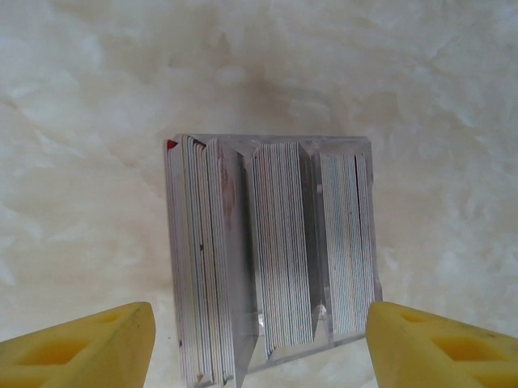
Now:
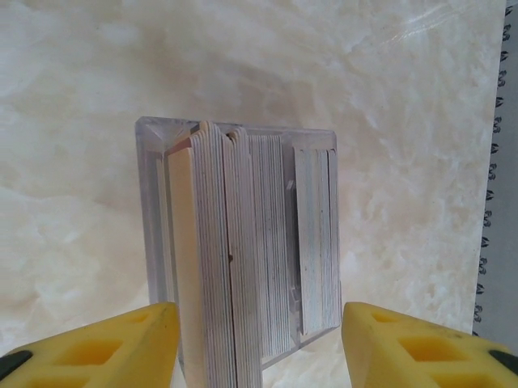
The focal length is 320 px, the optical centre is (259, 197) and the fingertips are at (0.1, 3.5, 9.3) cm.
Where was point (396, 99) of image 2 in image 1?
[493, 93]
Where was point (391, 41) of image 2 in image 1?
[482, 36]
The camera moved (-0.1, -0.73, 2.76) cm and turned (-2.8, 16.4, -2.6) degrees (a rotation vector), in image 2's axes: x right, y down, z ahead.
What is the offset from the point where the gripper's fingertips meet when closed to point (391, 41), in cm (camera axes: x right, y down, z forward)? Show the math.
Same point in image 1: (482, 36)
Lens distortion: small, but the parallax is too slight for a reliable depth
Estimated depth ≈ 24.9 cm
Right of the camera ≈ 10.4 cm
Down from the camera ≈ -12.3 cm
Offset = (right, down, depth) - fingertips = (10.4, -12.3, 24.9) - (0.1, 3.5, 9.3) = (10.3, -15.8, 15.6) cm
Between the fingers? no
